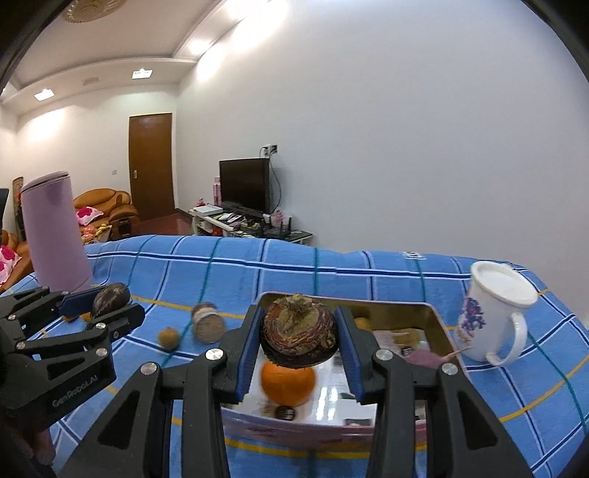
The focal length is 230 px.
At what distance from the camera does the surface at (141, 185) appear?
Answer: The depth is 3392 mm.
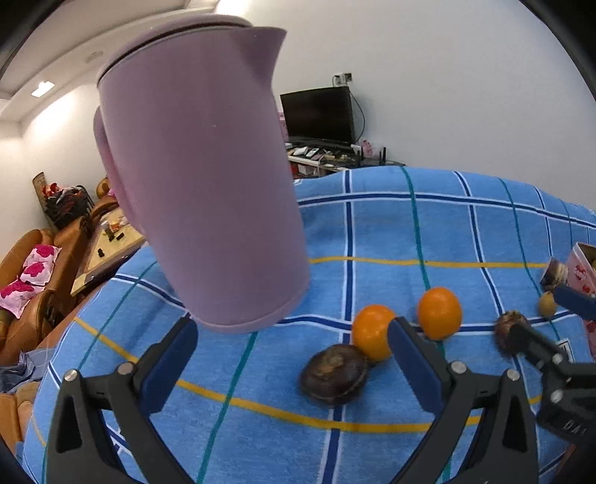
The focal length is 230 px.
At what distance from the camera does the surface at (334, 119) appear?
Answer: The depth is 1443 mm.
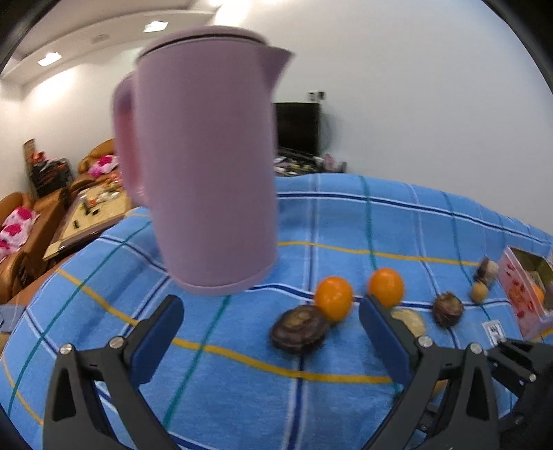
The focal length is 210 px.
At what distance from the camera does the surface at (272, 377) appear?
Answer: The depth is 127 mm.
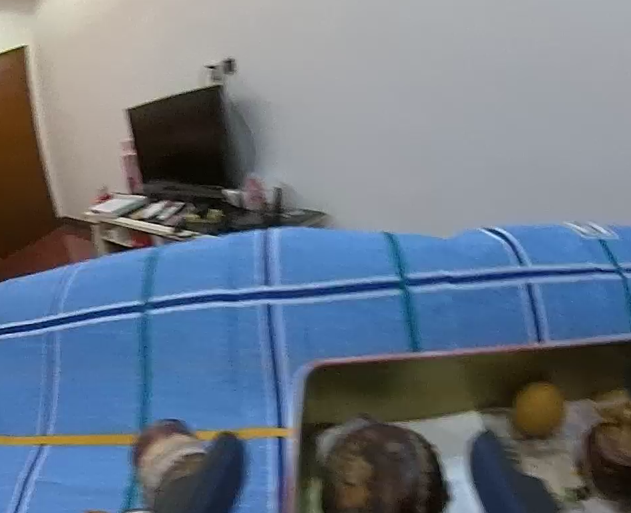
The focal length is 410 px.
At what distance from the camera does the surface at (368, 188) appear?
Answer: The depth is 1407 mm.
